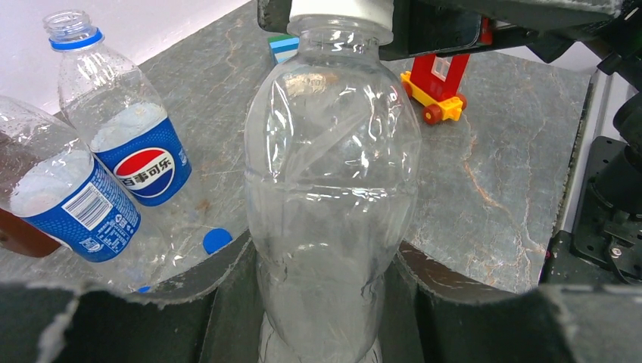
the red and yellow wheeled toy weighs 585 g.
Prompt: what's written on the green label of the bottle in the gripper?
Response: that bottle has no green label

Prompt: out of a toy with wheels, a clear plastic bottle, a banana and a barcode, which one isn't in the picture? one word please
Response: banana

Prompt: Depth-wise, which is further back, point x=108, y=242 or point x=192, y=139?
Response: Point x=192, y=139.

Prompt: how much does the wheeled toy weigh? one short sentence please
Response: the wheeled toy weighs 585 g.

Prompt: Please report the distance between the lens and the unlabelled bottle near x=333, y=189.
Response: 8.4 centimeters.

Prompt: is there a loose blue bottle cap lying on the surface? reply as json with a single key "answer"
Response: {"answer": "yes"}

